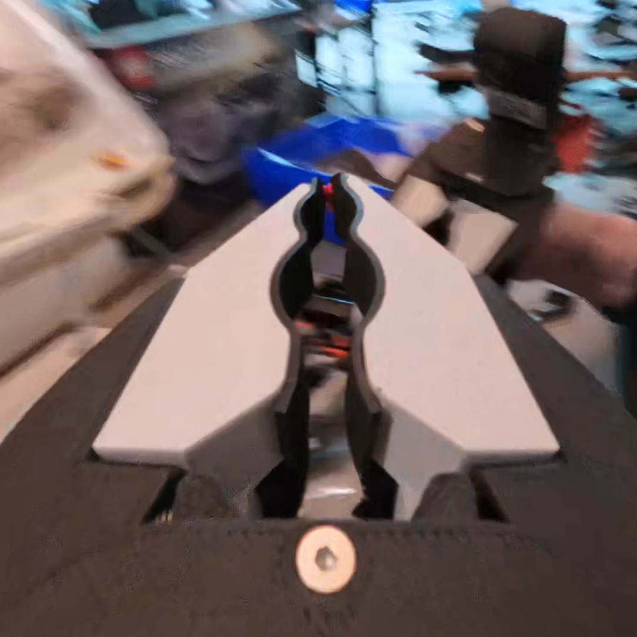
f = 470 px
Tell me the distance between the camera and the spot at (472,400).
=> 7.3 cm
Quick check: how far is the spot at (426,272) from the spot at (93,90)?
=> 36.3 cm
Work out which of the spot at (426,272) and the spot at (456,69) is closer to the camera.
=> the spot at (426,272)
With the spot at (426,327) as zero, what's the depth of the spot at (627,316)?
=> 27.4 cm
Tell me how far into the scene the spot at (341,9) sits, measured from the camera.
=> 313.0 cm
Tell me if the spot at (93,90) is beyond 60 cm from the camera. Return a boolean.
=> false
